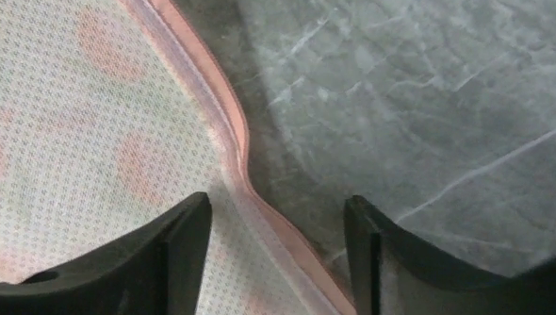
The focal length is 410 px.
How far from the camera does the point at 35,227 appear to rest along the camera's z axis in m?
0.158

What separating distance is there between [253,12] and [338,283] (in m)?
0.106

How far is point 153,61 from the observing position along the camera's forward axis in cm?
14.2

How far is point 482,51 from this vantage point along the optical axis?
0.456 feet

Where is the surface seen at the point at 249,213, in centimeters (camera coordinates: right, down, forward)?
(-1.0, 2.0, 14.8)

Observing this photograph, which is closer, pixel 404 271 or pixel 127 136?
pixel 404 271

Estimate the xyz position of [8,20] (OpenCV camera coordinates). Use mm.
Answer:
(-93, -47, 142)

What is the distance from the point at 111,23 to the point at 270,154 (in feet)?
0.234

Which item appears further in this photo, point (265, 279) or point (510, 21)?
point (265, 279)

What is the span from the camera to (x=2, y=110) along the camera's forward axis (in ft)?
0.487

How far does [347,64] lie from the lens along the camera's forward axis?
0.145 meters

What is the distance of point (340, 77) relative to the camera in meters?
0.146

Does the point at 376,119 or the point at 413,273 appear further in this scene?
the point at 376,119

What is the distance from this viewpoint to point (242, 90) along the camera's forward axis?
0.493 ft

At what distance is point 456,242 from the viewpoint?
0.498 ft

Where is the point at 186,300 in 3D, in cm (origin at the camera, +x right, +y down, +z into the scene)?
(-2.6, 4.0, 11.7)

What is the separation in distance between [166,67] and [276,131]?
1.76 inches

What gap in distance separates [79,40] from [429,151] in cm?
12.9

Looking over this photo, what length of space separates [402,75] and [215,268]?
100mm

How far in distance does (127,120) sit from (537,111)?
0.146 metres

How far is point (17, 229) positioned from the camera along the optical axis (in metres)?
0.158
